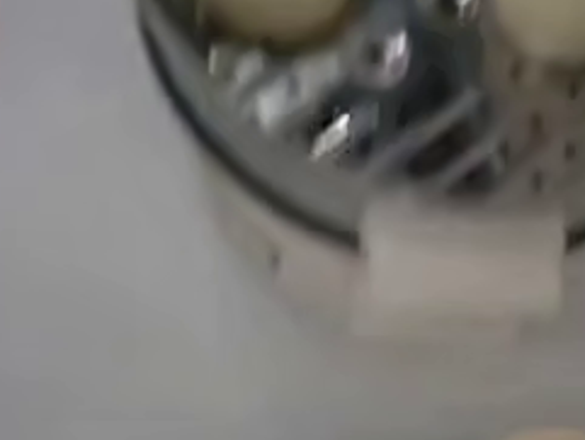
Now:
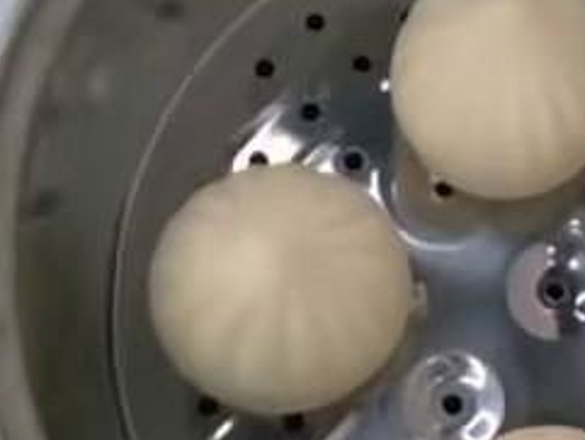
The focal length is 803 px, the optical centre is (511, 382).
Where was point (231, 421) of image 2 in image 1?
[234, 49]
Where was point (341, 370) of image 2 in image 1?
[313, 7]
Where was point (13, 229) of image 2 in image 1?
out of view
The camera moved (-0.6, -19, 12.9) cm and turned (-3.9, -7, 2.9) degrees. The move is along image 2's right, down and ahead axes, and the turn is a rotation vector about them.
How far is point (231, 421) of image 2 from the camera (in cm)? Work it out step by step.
In image 1: (234, 49)
Lens distortion: small
Without the rotation = (234, 49) rotated by (3.9, 7, -2.9) degrees = (316, 8)
Disparity in y = 8 − 421 = -413 px
Pixels from centre = 8 − 382 = -374 px
Depth = (focal length × move down − pixels from centre × move ahead) / disparity = (803 × (-19) − (-374) × 12.9) / (-413) = (-15257 − (-4824.6)) / (-413) = -10432.4 / (-413) = 25.3 cm
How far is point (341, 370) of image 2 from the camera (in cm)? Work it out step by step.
In image 1: (313, 7)
Lens distortion: small
Without the rotation = (313, 7) rotated by (3.9, 7, -2.9) degrees = (389, -43)
Disparity in y = -43 − 370 = -413 px
Pixels from centre = -43 − 382 = -425 px
Depth = (focal length × move down − pixels from centre × move ahead) / disparity = (803 × (-19) − (-425) × 12.9) / (-413) = (-15257 − (-5482.5)) / (-413) = -9774.5 / (-413) = 23.7 cm
